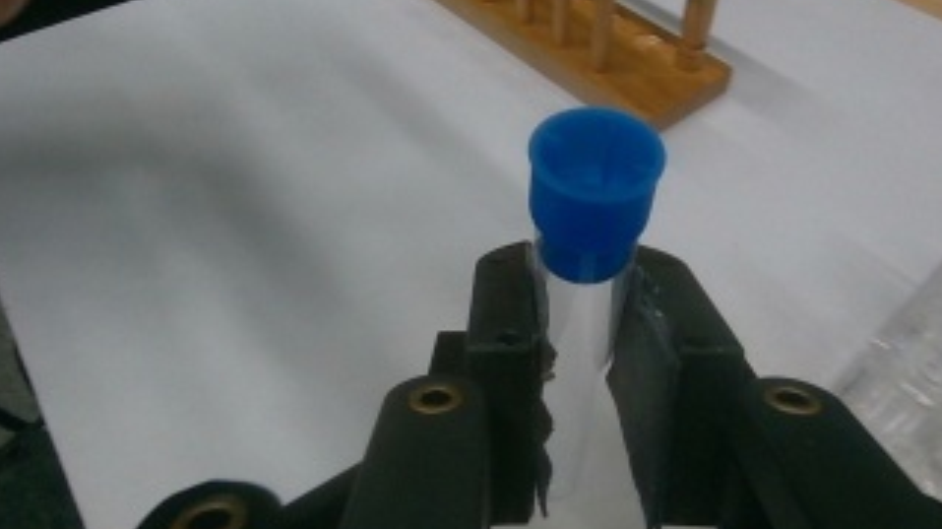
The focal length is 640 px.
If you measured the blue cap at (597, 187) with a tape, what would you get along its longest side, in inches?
around 0.8 in

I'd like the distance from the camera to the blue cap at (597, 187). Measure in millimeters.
around 64 mm

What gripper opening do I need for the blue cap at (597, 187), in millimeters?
around 12 mm

